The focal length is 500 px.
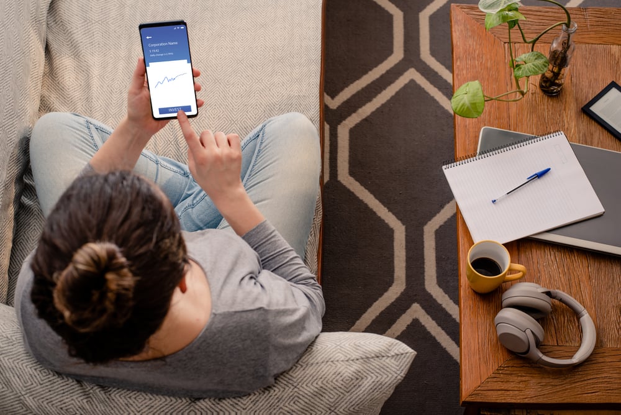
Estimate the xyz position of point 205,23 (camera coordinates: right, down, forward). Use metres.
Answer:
(-0.28, -0.49, 1.33)

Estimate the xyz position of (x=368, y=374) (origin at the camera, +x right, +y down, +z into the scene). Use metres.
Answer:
(0.09, 0.26, 0.77)

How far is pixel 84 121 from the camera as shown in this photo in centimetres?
108

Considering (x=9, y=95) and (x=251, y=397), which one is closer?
(x=251, y=397)

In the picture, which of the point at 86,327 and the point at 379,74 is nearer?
the point at 86,327

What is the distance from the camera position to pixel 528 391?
0.85m

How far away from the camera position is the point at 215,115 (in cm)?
124

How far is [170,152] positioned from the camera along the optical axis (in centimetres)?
120

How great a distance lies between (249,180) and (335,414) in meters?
0.52

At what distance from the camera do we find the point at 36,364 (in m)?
0.75

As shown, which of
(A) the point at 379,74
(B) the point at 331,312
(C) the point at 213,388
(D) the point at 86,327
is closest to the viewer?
(D) the point at 86,327

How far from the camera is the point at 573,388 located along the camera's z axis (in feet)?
2.78

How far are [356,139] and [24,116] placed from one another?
1034 mm

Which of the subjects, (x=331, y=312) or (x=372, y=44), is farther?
(x=372, y=44)

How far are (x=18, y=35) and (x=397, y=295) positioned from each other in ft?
4.02

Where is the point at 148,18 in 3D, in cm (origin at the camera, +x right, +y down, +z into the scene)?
(-43, -50, 133)

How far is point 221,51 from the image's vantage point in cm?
130

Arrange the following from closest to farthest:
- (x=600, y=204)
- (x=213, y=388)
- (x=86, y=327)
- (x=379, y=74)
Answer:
1. (x=86, y=327)
2. (x=213, y=388)
3. (x=600, y=204)
4. (x=379, y=74)

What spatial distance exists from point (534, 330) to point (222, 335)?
1.68 ft

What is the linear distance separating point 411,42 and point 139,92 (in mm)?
1232

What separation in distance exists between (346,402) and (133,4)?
1.16 metres

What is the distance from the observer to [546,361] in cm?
83

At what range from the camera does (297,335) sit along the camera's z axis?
2.52ft
